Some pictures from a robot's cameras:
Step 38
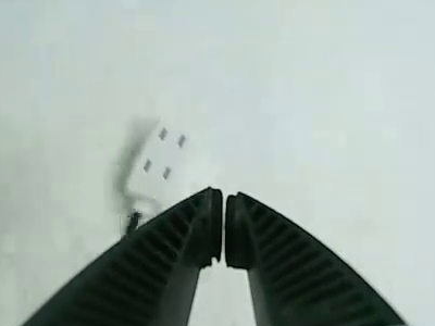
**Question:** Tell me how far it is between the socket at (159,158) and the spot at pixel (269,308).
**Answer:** My estimate is 23.3 centimeters.

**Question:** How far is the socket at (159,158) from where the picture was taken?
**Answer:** That's 31.6 centimeters.

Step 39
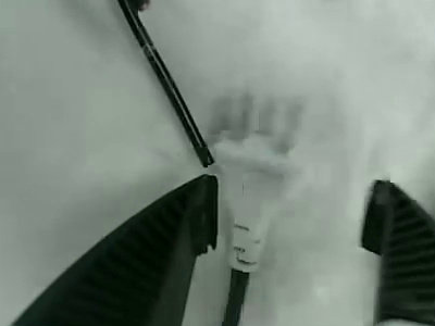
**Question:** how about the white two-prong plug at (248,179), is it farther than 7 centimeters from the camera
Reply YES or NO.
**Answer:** YES

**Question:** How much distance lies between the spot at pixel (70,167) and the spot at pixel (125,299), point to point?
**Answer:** roughly 9.5 centimeters

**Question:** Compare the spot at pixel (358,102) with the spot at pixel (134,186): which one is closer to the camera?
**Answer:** The nearer one is the spot at pixel (358,102).

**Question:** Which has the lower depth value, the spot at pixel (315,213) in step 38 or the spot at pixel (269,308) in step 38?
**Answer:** The spot at pixel (269,308) in step 38, by the look of it.

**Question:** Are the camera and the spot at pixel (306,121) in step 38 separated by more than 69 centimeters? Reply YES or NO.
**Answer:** NO

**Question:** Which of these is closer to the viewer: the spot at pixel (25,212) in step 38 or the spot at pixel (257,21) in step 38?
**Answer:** The closer one is the spot at pixel (25,212) in step 38.

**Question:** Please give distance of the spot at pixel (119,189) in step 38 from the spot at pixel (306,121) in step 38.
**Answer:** Somewhere around 13.4 centimeters.

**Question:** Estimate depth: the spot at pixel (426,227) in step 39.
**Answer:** Somewhere near 10.8 centimeters.

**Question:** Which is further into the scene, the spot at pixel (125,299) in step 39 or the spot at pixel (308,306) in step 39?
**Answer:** The spot at pixel (308,306) in step 39 is more distant.

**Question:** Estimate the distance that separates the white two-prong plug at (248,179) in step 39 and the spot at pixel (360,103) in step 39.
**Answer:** 4.3 centimeters or so.

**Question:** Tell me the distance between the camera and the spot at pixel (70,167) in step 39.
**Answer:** That's 17.8 centimeters.

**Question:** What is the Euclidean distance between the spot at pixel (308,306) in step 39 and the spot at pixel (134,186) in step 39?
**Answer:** approx 7.4 centimeters

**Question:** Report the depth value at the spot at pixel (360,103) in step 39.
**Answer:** Depth: 14.8 centimeters.

